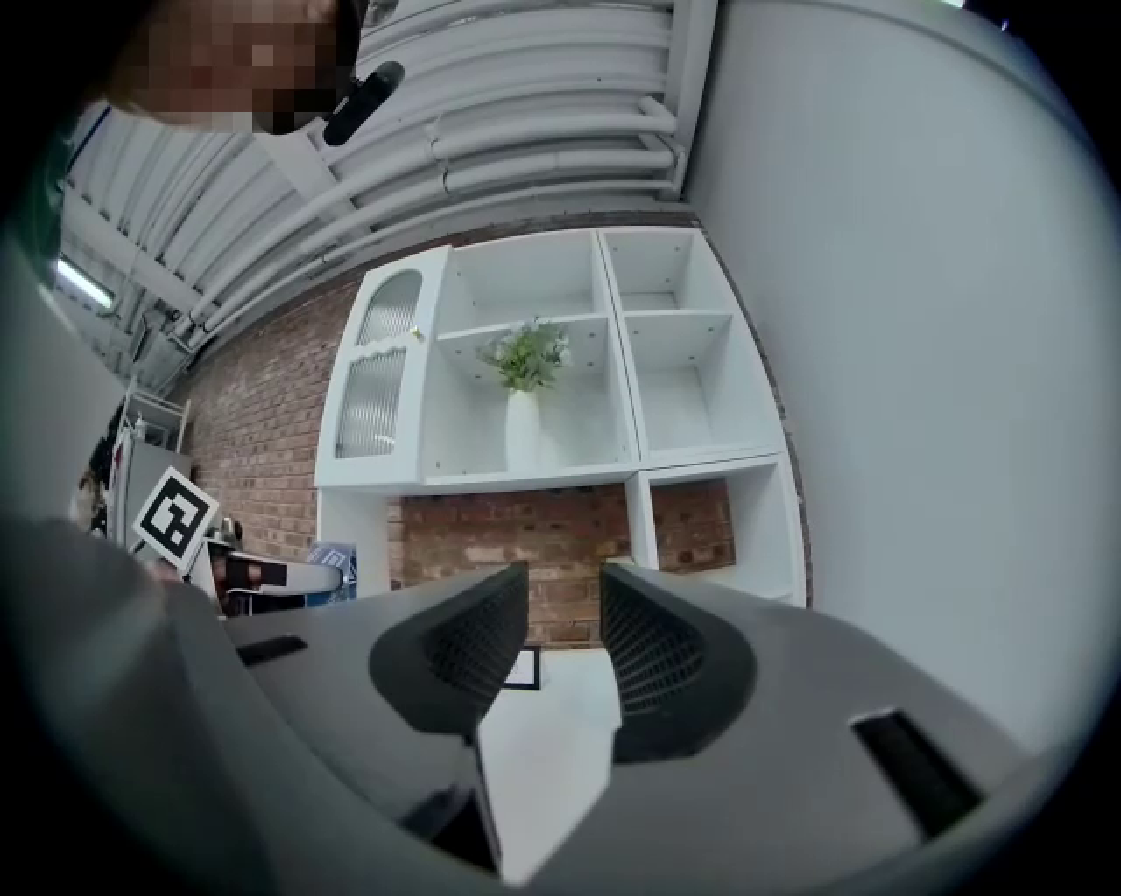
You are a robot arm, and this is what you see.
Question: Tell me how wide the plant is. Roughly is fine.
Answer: Around 16 cm across.

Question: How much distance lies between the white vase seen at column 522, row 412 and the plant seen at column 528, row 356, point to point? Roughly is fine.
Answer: Roughly 12 cm in a straight line.

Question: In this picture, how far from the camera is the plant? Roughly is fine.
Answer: 52 cm, roughly.

